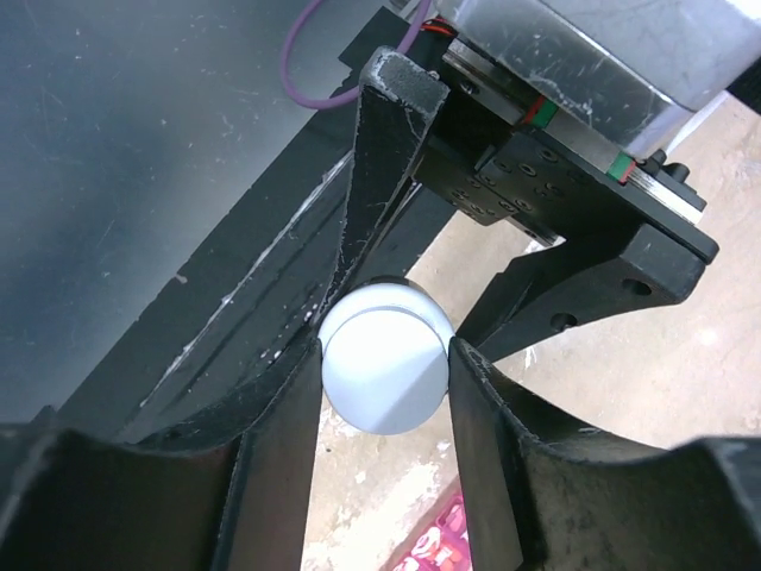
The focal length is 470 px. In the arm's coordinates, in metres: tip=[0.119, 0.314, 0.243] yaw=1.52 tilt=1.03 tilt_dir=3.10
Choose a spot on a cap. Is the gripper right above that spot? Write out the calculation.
Cap: pixel (383, 371)
Where the gripper would land: (385, 349)
Offset right in the picture ≈ -0.001 m
Offset up in the picture ≈ -0.007 m
Picture right, in the arm's axes = (cos(yaw), sin(yaw)) = (cos(1.52), sin(1.52)) = (0.051, 0.999)
Picture up, in the arm's axes = (-sin(yaw), cos(yaw)) = (-0.999, 0.051)
Move = offset right × picture right + offset up × picture up = -0.001 × (0.051, 0.999) + (-0.007) × (-0.999, 0.051) = (0.007, -0.001) m
Target = tip + move = (0.119, 0.314) + (0.007, -0.001) = (0.126, 0.313) m
Distance to move = √(0.007² + (-0.001)²) = 0.007 m
Lined up (within 0.02 m)? 0.007 < 0.02, so yes
